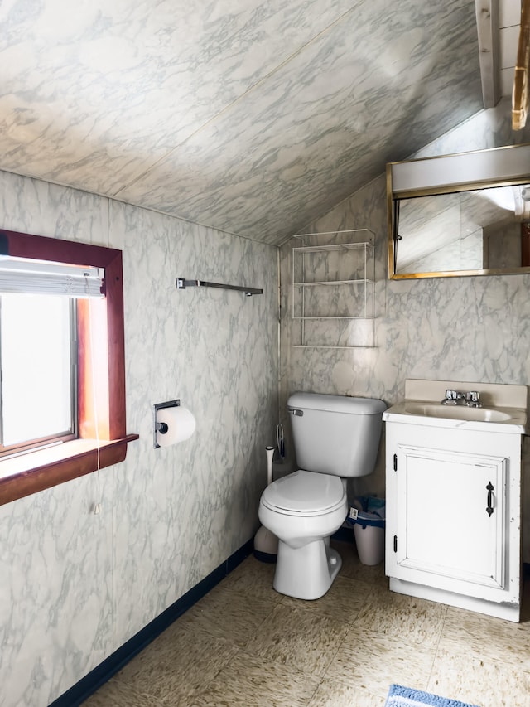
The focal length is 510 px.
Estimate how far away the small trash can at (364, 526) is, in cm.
278.5
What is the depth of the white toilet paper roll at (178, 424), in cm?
212.1
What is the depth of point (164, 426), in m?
2.146
